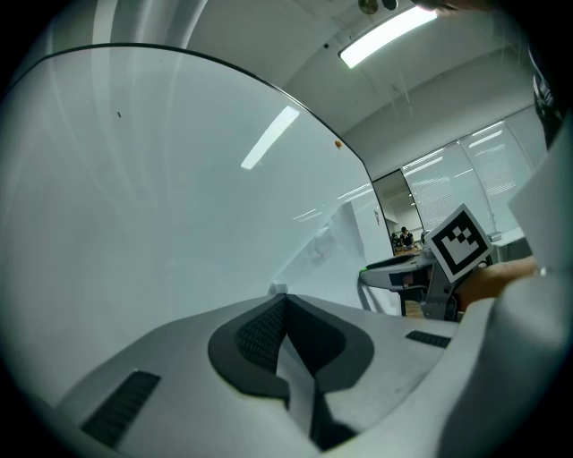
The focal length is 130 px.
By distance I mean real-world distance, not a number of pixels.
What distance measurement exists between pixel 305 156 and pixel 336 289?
215 millimetres

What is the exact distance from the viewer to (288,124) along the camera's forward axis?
0.22m

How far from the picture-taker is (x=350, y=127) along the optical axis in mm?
2228

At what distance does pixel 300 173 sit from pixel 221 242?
14.8 cm

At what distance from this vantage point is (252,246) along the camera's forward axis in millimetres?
111

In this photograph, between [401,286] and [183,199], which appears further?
[401,286]

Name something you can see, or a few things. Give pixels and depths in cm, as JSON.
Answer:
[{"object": "paper", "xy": [331, 237], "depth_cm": 19.3}]

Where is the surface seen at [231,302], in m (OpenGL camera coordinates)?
(-0.041, -0.054, -0.088)

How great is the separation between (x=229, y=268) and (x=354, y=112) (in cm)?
310.6

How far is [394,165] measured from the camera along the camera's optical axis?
1.89 m

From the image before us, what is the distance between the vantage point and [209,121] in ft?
0.37

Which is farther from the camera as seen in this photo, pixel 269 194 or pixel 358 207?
pixel 358 207

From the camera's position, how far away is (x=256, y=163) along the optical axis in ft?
0.46

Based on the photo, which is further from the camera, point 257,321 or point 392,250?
point 392,250

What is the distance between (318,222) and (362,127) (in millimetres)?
3215

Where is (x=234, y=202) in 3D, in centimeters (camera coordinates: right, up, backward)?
(-4.6, 2.3, -11.2)

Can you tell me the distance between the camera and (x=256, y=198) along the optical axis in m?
0.13

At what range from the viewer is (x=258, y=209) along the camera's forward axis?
125 mm
